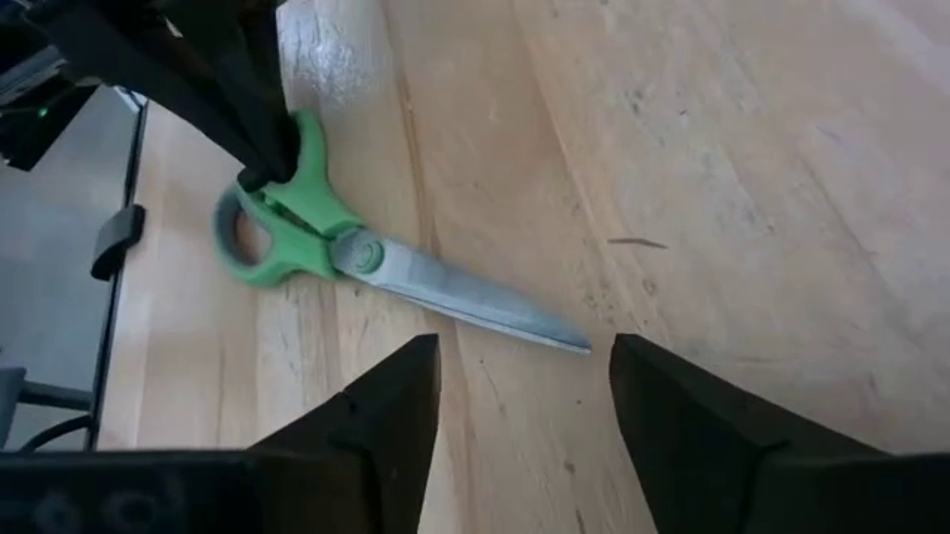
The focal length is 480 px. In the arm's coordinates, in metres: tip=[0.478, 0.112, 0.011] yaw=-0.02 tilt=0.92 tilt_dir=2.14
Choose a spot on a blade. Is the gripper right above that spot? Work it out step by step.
Blade: pixel (475, 304)
Where the gripper would land: (564, 363)
Gap right in the image ≈ -0.021 m
Gap up in the image ≈ 0.017 m
Image right, in the arm's axes = (cos(yaw), sin(yaw)) = (cos(-0.02), sin(-0.02)) = (1.000, -0.020)
Image up, in the arm's axes = (-sin(yaw), cos(yaw)) = (0.020, 1.000)
Move = gap right * image right + gap up * image up = -0.021 * (1.000, -0.020) + 0.017 * (0.020, 1.000) = (-0.021, 0.017) m
Goal = tip + move = (0.478, 0.112) + (-0.021, 0.017) = (0.457, 0.129) m
Distance to move = sqrt((-0.021)^2 + 0.017^2) = 0.027 m
Lined up (within 0.02 m)? 0.027 >= 0.02, so no
